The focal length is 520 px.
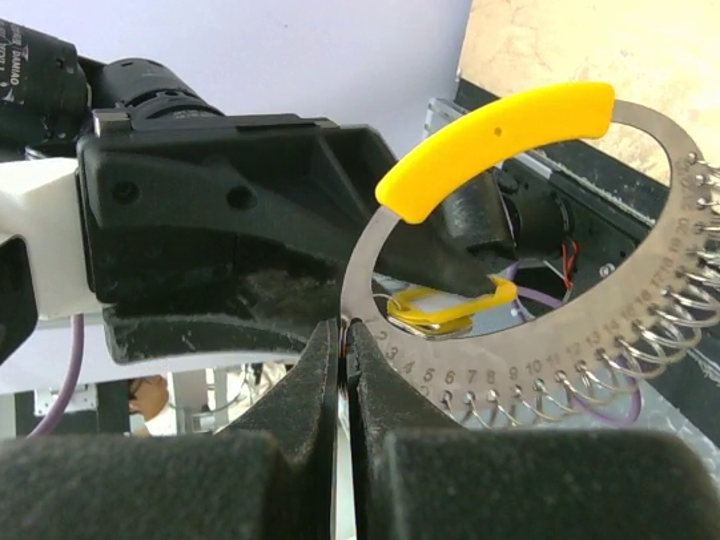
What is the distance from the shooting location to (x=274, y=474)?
39 mm

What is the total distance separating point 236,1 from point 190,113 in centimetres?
44.4

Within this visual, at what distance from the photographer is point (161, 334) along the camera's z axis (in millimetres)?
182

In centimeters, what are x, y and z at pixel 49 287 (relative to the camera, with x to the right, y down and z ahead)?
(-9.9, 0.6, 16.4)

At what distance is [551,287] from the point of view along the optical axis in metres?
0.533

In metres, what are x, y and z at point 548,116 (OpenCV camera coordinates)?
(0.047, -0.038, 0.129)

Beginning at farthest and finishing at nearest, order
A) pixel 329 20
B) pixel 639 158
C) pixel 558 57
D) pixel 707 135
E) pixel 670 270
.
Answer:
pixel 329 20
pixel 558 57
pixel 639 158
pixel 707 135
pixel 670 270

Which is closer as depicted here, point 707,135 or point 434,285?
point 434,285

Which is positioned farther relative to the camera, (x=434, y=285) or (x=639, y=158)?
(x=639, y=158)

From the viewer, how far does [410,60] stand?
68.2cm

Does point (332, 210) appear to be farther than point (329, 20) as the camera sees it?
No

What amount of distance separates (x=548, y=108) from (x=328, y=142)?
8.2 centimetres

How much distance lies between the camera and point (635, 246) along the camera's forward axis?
1.423ft

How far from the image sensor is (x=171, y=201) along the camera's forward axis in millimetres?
153

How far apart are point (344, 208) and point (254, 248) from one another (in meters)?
0.037

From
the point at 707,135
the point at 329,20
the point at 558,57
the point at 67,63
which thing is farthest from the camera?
the point at 329,20

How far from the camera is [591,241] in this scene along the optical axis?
1.580 ft

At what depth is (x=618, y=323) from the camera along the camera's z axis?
176mm

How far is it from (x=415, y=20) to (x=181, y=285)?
0.584m

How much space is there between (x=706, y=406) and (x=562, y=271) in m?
0.171

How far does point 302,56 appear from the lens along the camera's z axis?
0.637 m

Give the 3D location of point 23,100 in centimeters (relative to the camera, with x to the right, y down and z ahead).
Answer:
(-12.9, -6.5, 19.5)

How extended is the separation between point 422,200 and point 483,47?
56.2cm
